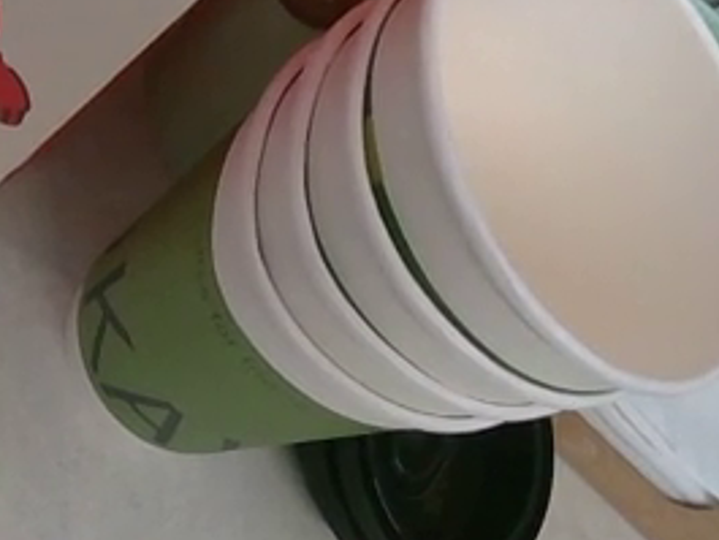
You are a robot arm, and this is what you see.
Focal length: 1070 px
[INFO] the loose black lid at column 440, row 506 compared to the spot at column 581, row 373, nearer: spot at column 581, row 373
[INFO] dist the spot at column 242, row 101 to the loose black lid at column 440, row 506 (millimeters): 138
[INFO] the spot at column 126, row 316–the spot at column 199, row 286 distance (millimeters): 40
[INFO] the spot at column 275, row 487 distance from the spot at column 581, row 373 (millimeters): 161
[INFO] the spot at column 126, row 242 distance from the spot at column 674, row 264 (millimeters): 124
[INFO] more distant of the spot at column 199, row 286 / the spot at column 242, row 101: spot at column 242, row 101
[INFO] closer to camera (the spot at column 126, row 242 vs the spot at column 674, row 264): spot at column 674, row 264
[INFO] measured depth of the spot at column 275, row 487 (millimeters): 318
